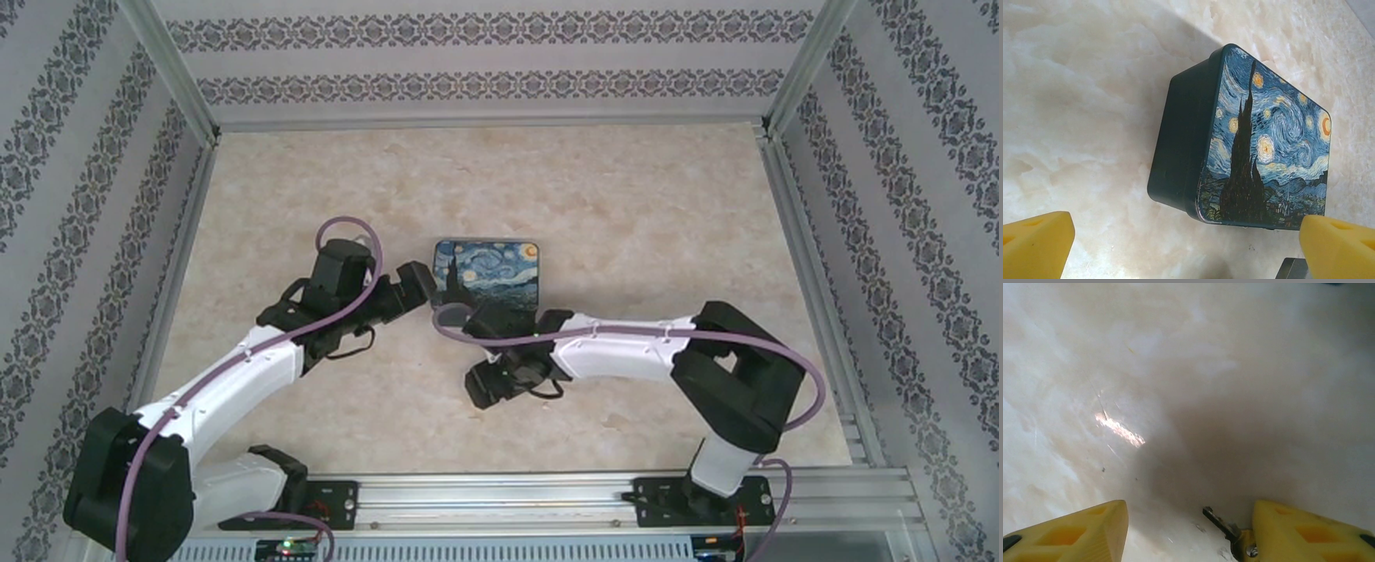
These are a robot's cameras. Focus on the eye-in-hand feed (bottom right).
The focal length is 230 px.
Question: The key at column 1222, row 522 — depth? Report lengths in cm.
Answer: 9.7

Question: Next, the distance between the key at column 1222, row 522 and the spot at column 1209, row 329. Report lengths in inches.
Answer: 3.1

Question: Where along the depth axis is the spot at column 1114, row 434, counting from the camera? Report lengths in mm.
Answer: 100

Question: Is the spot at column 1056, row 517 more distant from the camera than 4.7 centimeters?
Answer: Yes.

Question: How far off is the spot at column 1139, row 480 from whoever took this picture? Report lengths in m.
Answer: 0.102

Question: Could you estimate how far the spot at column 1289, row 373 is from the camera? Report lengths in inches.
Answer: 3.2

